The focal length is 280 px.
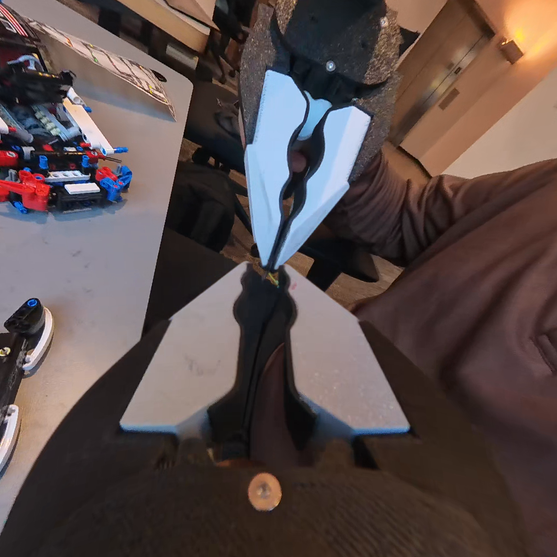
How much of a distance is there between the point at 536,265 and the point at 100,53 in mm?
582

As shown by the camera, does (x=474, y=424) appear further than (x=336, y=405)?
Yes

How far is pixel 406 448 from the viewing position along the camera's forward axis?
0.196ft

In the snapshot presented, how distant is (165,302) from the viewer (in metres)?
0.288

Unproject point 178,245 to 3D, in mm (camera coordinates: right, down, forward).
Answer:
(-141, -45, 394)

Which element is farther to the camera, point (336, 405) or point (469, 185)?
point (469, 185)

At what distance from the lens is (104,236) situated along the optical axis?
0.247 meters

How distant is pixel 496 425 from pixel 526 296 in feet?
0.337

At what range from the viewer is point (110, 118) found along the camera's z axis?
36.2cm

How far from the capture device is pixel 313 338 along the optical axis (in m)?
0.088

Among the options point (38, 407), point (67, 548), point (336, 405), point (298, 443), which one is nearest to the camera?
point (67, 548)

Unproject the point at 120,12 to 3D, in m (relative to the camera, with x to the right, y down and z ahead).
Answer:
(-0.283, -0.469, 0.519)

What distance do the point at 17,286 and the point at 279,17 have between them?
22.7cm

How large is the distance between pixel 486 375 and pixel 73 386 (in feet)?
0.941

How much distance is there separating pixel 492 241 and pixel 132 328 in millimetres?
329

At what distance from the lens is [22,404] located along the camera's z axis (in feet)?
0.490

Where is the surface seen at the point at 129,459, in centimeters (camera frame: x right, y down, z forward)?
(-3.1, 3.7, 5.5)

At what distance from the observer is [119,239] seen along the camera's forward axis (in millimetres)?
254

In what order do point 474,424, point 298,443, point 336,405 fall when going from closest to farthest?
point 336,405 → point 474,424 → point 298,443

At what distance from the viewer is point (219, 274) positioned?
424 mm

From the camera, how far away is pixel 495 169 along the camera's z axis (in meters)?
2.511

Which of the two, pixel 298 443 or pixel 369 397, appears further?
pixel 298 443

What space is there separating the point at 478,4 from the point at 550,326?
659.4 cm
